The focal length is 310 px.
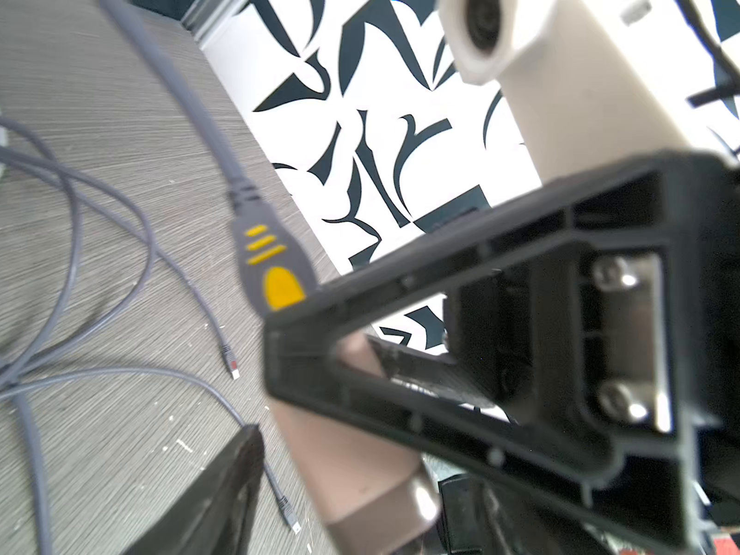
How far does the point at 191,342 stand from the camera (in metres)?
0.306

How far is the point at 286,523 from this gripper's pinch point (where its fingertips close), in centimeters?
30.4

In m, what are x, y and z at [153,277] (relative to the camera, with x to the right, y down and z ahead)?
(-0.213, 0.000, 0.298)

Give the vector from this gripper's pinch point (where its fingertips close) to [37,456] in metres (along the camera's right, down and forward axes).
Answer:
(-0.205, 0.057, 0.093)

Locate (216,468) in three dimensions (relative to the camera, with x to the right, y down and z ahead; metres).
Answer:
(-0.037, 0.043, 0.075)

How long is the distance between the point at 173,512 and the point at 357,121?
23.10 inches

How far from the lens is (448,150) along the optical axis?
1.798 feet

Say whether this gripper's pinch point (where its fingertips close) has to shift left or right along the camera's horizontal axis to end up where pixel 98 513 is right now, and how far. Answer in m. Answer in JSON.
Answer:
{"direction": "left", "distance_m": 0.178}

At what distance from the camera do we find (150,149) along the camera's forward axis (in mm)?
352

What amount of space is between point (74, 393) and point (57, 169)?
0.183 m

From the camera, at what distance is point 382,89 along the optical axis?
52.9 cm

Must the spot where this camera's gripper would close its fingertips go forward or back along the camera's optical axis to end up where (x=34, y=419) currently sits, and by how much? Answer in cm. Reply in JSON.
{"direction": "forward", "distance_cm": 9.9}

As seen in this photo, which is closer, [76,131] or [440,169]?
[76,131]

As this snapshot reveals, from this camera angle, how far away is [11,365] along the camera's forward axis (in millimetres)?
193

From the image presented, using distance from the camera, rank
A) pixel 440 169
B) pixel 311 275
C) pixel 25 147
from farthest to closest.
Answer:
pixel 440 169 → pixel 25 147 → pixel 311 275

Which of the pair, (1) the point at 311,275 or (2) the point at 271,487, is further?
(2) the point at 271,487

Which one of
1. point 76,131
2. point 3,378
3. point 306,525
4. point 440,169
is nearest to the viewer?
point 3,378

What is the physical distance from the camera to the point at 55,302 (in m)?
0.226

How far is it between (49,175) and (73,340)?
0.139m

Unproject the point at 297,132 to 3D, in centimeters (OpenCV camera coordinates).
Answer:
(-14.1, -26.5, 58.7)

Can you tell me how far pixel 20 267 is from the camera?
0.216 meters

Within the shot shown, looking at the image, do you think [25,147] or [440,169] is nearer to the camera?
[25,147]

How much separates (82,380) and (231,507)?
235mm

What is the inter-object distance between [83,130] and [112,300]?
16.9 cm

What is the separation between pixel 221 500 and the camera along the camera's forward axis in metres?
0.069

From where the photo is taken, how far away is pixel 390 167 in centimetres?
57.9

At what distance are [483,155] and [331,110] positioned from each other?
0.282 m
